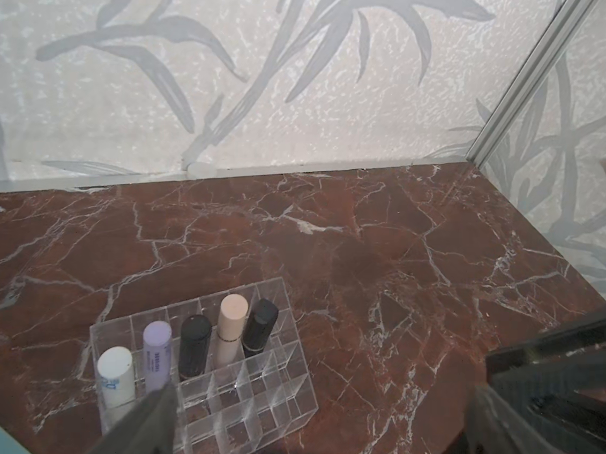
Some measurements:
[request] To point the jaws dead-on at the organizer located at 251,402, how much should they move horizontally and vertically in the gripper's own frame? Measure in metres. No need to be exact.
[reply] left: 0.06 m / down: 0.19 m
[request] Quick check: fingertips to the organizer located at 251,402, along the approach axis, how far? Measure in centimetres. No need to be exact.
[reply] ~14 cm
